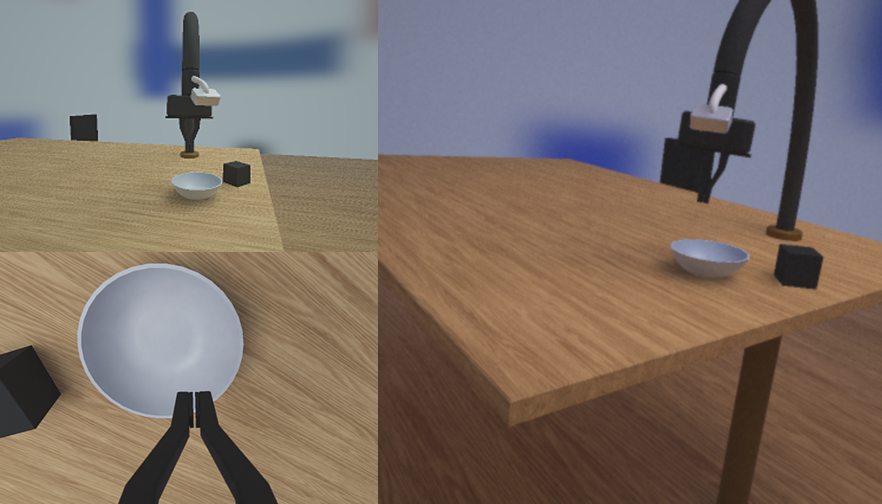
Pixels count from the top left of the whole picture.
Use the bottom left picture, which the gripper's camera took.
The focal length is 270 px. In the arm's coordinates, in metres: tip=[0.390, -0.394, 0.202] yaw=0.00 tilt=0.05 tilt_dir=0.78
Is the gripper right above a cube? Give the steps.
Cube: at (7, 395)
Where the gripper would land: (187, 329)
Offset right in the picture ≈ -0.158 m
Offset up in the picture ≈ -0.031 m
Picture right, in the arm's axes = (cos(yaw), sin(yaw)) = (cos(0.00), sin(0.00)) = (1.000, 0.000)
Picture up, in the arm's axes = (-sin(yaw), cos(yaw)) = (0.000, 1.000)
Move = offset right × picture right + offset up × picture up = -0.158 × (1.000, 0.000) + (-0.031) × (0.000, 1.000) = (-0.158, -0.031) m
New position = tip + move = (0.390, -0.394) + (-0.158, -0.031) = (0.232, -0.425) m
Distance to move = √((-0.158)² + (-0.031)²) = 0.161 m
Lined up (within 0.02 m)? 0.161 ≥ 0.02, so no
